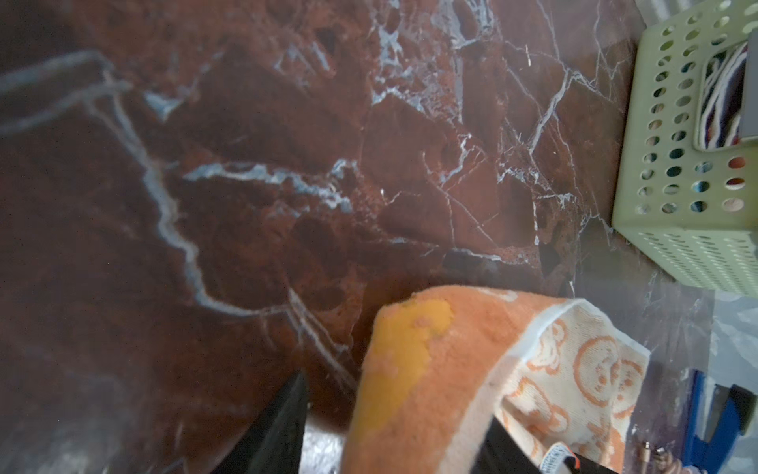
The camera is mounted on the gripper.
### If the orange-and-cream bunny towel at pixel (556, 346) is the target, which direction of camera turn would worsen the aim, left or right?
left

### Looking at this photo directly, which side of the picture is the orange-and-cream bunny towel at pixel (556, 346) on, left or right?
right

